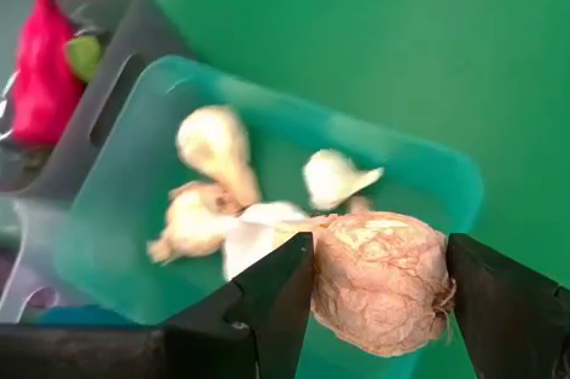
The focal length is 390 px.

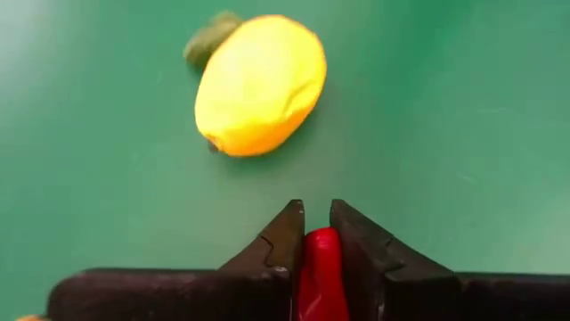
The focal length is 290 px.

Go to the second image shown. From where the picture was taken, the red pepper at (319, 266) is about 3.5 inches away.
